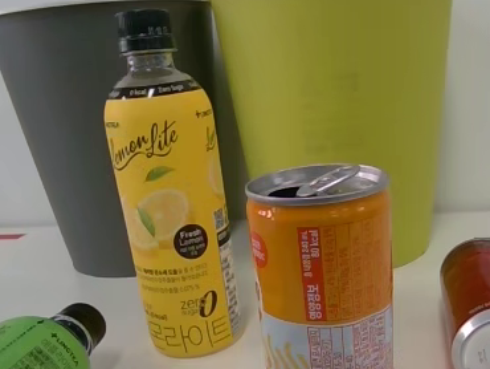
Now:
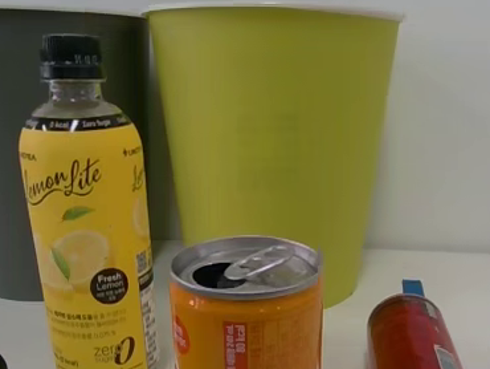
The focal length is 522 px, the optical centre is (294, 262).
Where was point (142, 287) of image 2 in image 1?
[221, 243]
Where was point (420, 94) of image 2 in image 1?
[482, 49]
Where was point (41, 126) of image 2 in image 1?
[122, 97]
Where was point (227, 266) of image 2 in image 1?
[298, 188]
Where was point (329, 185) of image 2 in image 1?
[393, 141]
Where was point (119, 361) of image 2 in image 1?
[204, 314]
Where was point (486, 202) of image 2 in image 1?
out of view
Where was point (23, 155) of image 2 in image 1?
[108, 125]
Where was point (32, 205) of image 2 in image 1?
[118, 170]
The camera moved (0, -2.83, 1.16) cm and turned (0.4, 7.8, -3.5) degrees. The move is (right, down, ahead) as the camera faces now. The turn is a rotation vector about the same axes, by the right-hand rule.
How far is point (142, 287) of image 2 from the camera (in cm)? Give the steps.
In image 1: (221, 243)
Lens distortion: small
With the camera's turn undone = (221, 243) rotated by (-0.4, -7.8, 3.5) degrees = (148, 239)
Shift in y = 239 - 287 = -48 px
Pixels from centre = 239 - 262 = -23 px
Depth = (focal length * move down - pixels from centre * move ahead) / shift = (522 * (-2.83) - (-23) * 1.16) / (-48) = (-1477.26 - (-26.68)) / (-48) = -1450.58 / (-48) = 30.2 cm
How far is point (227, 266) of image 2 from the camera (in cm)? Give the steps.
In image 1: (298, 188)
Lens distortion: small
With the camera's turn undone = (298, 188) rotated by (-0.4, -7.8, 3.5) degrees = (231, 189)
Shift in y = 189 - 266 = -77 px
Pixels from centre = 189 - 262 = -73 px
Depth = (focal length * move down - pixels from centre * move ahead) / shift = (522 * (-2.83) - (-73) * 1.16) / (-77) = (-1477.26 - (-84.68)) / (-77) = -1392.58 / (-77) = 18.1 cm
